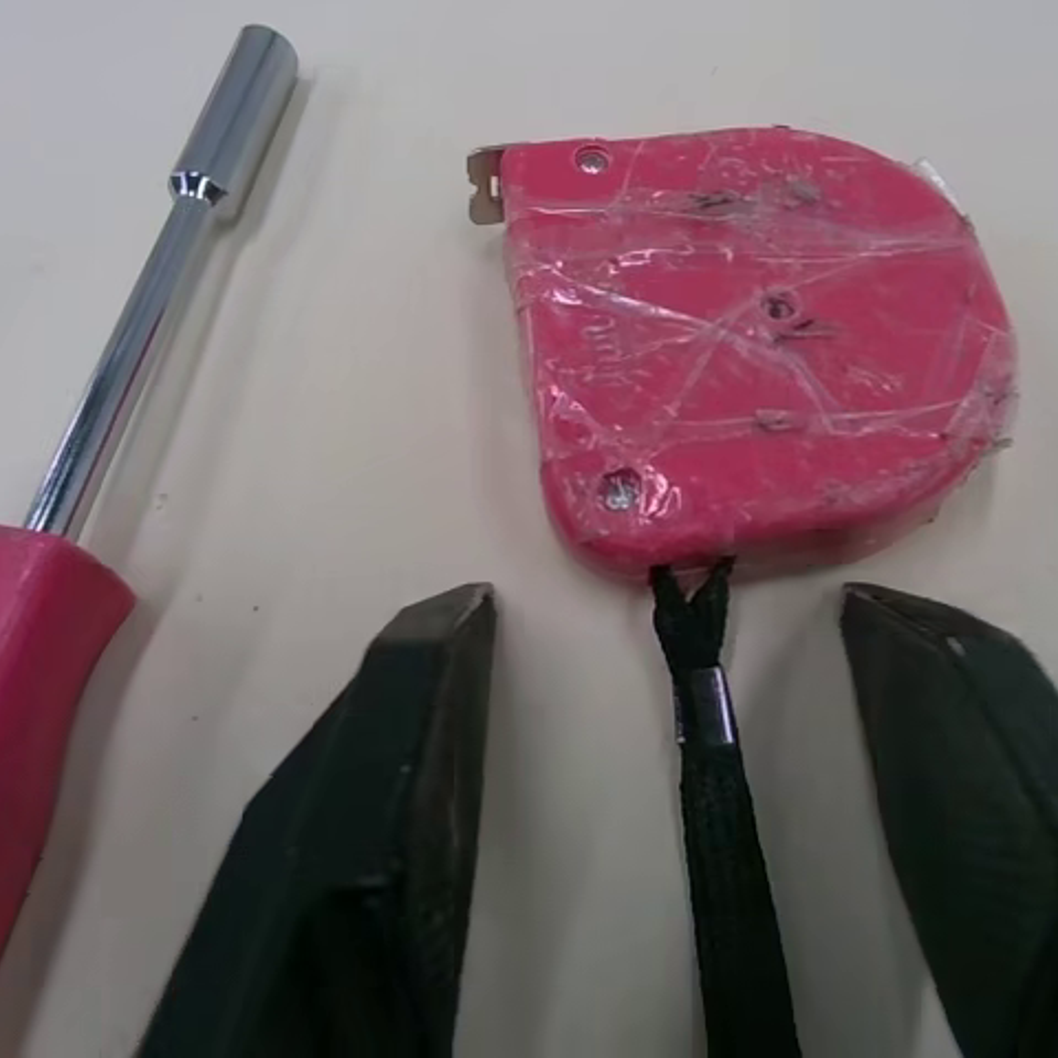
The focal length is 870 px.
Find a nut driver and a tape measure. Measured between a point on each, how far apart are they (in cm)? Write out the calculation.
Nut driver: at (111, 419), depth ~ 10.9 cm
Tape measure: at (761, 364), depth ~ 9.9 cm
Gap across the image ~ 8.1 cm
Depth gap = 10.9 - 9.9 = 1.0 cm
Total distance = sqrt(gap across the image**2 + depth gap**2) = sqrt(8.1**2 + 1.0**2) = 8.2 cm
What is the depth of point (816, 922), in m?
0.088
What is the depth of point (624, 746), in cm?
9.7
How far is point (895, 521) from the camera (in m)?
0.098
